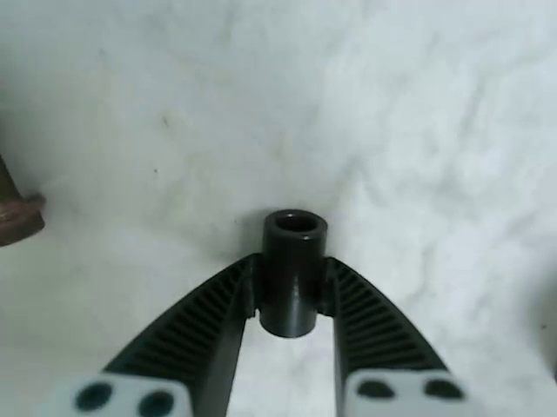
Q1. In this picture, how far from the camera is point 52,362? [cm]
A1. 14.8 cm.

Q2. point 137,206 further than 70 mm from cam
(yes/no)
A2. Yes.

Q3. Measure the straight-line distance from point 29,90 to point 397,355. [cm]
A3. 12.0 cm.

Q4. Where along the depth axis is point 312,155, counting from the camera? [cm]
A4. 11.5 cm.

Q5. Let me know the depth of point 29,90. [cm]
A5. 11.1 cm.

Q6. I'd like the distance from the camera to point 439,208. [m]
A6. 0.118 m.

